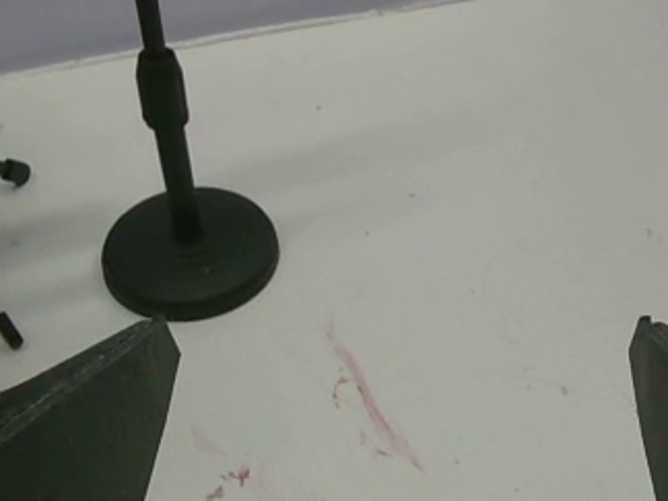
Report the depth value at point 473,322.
0.495 m

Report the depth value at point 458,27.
0.749 m

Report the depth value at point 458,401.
0.455 m

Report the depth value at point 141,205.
0.552 m

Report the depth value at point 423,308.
0.504 m

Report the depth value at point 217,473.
0.429 m

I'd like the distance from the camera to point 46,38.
0.698 m

